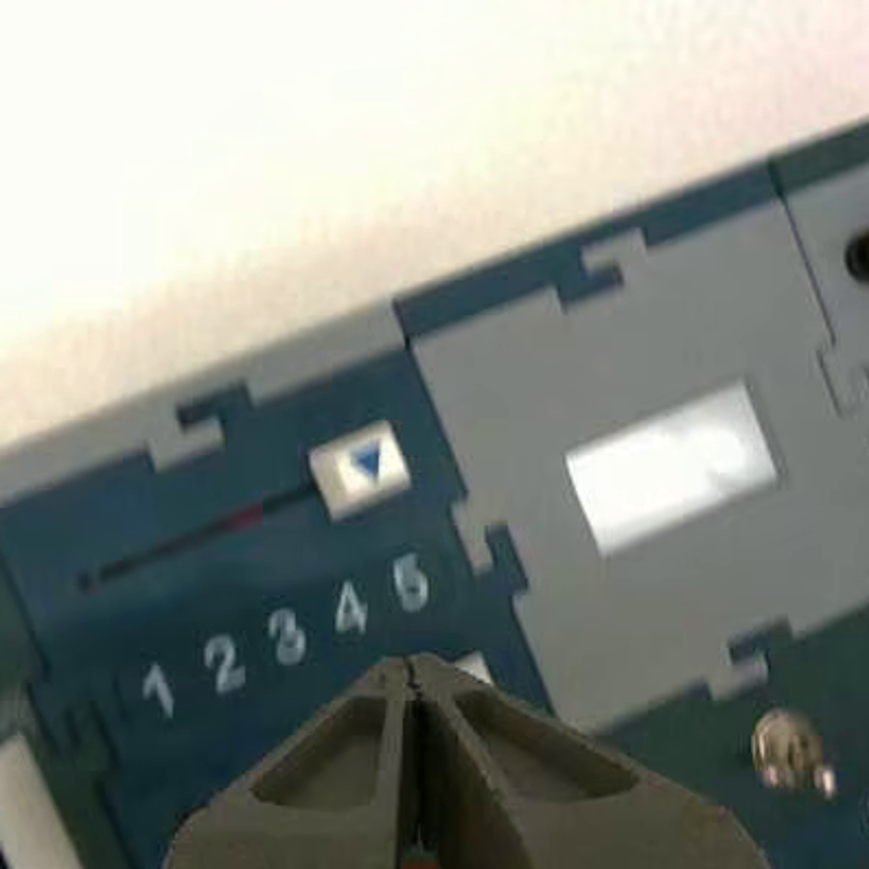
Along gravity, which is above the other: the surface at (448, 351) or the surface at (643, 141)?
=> the surface at (448, 351)
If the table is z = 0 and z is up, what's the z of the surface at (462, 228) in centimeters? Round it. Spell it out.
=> zero centimetres
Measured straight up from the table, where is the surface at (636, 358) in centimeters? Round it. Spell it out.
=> nine centimetres
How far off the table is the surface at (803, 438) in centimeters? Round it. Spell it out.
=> nine centimetres
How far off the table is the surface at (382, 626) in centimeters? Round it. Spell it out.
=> nine centimetres
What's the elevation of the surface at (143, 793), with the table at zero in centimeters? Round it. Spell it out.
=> nine centimetres
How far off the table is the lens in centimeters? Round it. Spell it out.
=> twenty-nine centimetres
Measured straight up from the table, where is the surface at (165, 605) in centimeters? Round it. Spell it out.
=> nine centimetres
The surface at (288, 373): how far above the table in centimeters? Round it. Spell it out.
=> nine centimetres
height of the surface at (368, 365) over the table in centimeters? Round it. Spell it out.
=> nine centimetres
